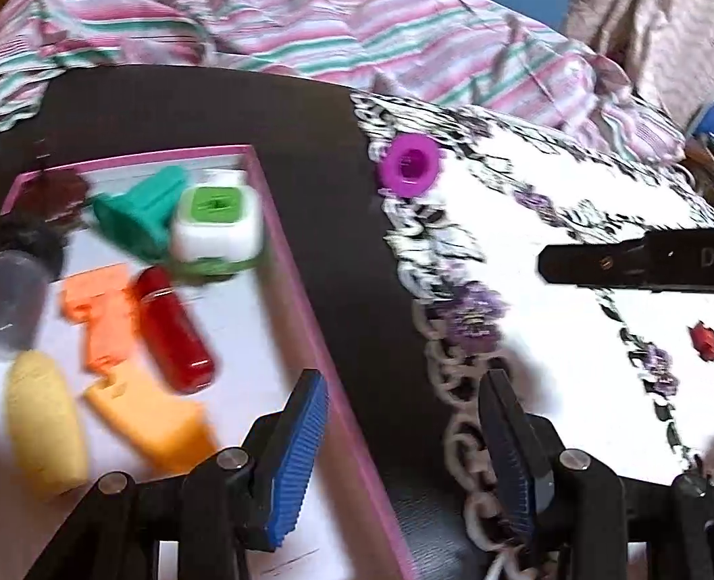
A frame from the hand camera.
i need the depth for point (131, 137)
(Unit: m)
I'd estimate 0.323 m.
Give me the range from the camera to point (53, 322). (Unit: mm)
I'd estimate 197 mm.
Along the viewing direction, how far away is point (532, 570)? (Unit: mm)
167 mm or so.
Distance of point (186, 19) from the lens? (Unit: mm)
Around 458 mm.
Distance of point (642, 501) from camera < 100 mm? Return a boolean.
True
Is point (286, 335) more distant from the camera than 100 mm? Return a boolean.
True
